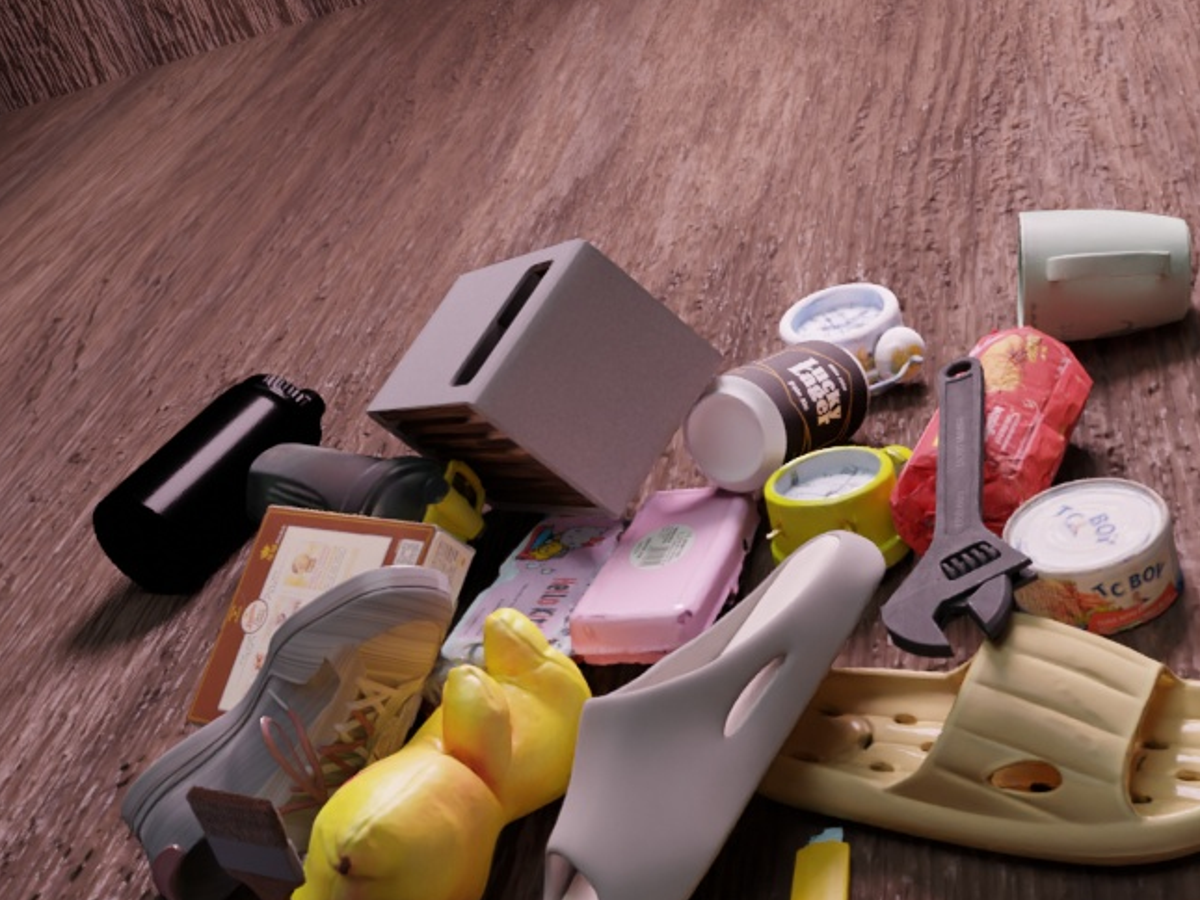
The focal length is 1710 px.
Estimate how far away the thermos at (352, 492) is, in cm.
114.4
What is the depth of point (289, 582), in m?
0.979
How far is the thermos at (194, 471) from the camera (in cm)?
128.1
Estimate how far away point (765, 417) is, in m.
1.022
